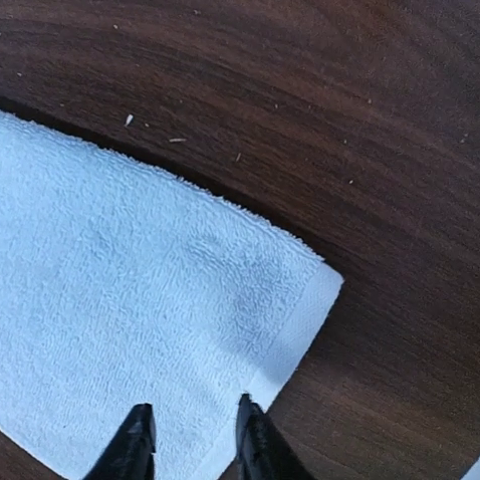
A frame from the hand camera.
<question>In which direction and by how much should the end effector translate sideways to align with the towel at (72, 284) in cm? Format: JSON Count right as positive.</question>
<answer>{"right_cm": -5.6}</answer>
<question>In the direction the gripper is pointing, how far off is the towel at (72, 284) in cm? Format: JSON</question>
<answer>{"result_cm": 6.5}</answer>
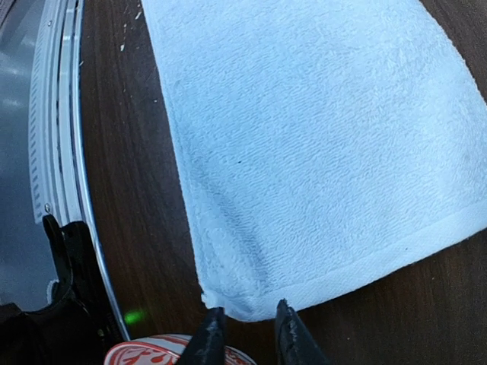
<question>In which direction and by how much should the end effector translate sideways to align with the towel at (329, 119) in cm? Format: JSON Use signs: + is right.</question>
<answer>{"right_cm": 3.9}</answer>
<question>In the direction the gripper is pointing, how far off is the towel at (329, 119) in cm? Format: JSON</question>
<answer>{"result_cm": 6.3}</answer>
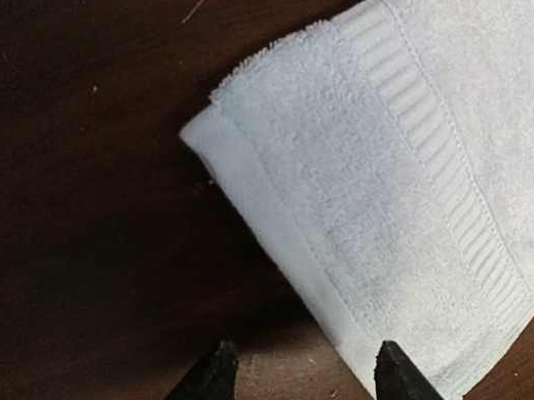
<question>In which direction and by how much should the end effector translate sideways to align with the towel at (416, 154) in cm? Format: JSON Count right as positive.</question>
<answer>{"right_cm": 3.8}</answer>
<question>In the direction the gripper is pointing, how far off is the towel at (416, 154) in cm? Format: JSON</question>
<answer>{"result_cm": 4.5}</answer>
